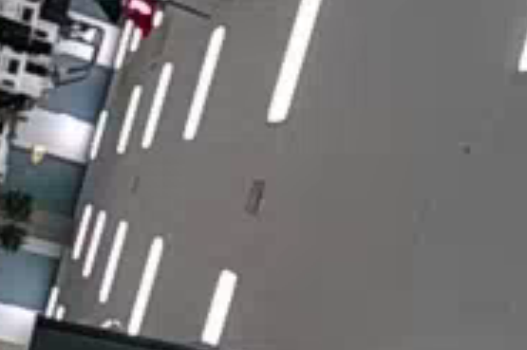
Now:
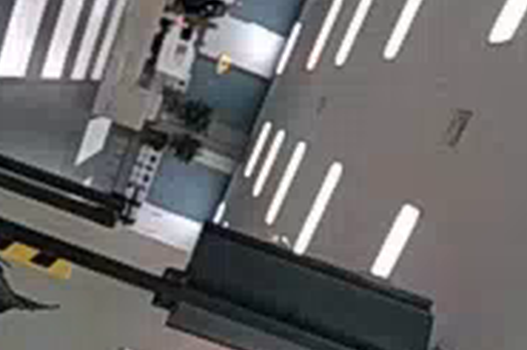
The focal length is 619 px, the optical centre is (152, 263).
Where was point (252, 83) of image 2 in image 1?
[68, 169]
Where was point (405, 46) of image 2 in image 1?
[202, 128]
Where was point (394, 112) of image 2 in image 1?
[201, 187]
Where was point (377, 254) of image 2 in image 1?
[205, 322]
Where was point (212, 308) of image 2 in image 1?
out of view
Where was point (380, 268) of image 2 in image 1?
[209, 336]
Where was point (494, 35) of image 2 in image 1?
[271, 116]
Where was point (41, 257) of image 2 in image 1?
out of view
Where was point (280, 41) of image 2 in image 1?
[90, 128]
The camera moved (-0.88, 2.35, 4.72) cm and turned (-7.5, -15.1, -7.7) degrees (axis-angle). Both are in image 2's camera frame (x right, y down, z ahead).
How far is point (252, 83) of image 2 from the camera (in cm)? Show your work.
Match in image 1: (68, 169)
Lens distortion: small
With the camera's turn undone = (68, 169) rotated by (7.5, 15.1, 7.7) degrees = (251, 84)
Disparity in x = 251 - 252 = -1 px, too small to triangulate
Depth ≈ 885.7 cm
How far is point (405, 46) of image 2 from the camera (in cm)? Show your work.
Match in image 1: (202, 128)
Lens distortion: small
With the camera's turn undone = (202, 128) rotated by (7.5, 15.1, 7.7) degrees = (405, 49)
Disparity in y = 49 - 46 = 3 px, too small to triangulate
Depth ≈ 548.1 cm
